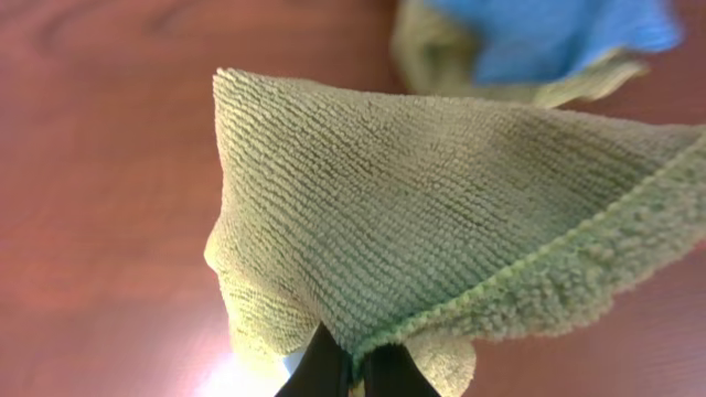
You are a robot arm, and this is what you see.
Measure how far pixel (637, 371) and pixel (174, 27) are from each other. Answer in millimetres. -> 480 mm
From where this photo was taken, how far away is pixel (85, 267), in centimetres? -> 31.2 cm
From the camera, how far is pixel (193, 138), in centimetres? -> 31.1 cm
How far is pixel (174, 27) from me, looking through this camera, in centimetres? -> 31.7 cm
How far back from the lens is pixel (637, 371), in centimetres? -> 27.8 cm
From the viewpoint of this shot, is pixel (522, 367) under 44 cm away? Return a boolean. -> true
